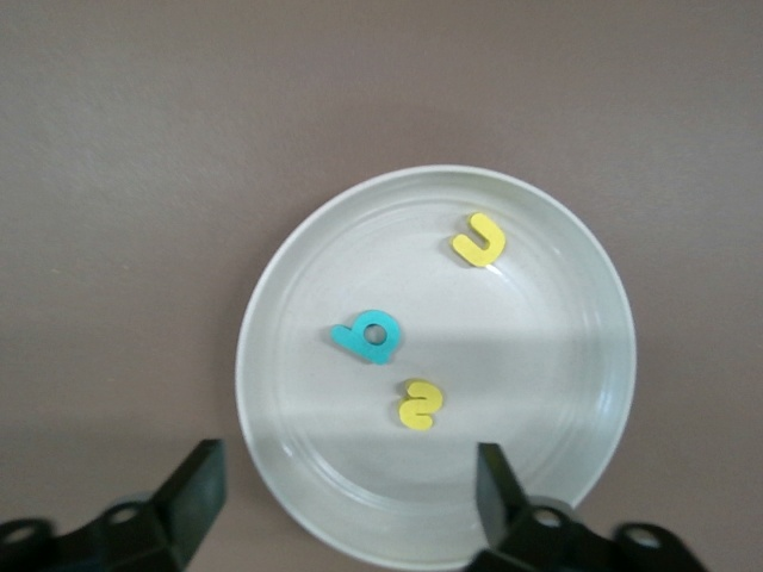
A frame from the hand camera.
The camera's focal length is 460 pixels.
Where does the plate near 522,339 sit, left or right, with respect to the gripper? right
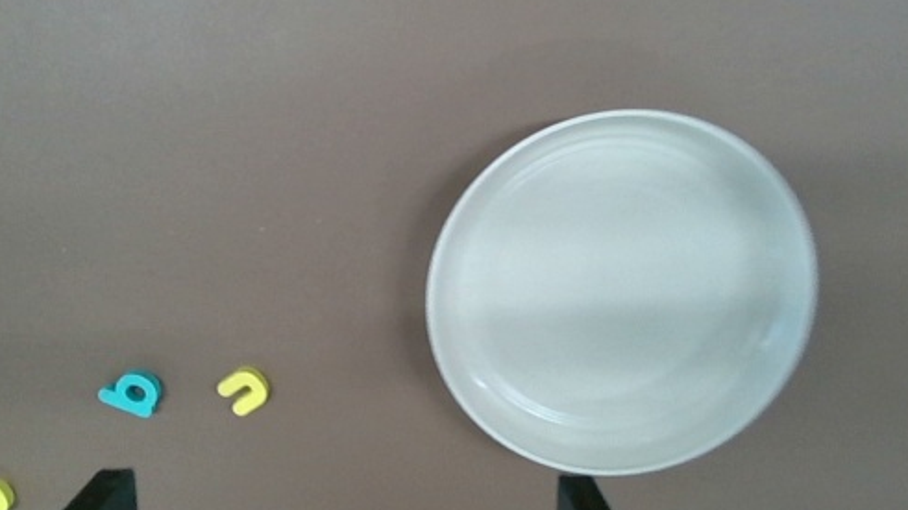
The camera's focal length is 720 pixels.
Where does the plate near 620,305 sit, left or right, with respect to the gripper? right
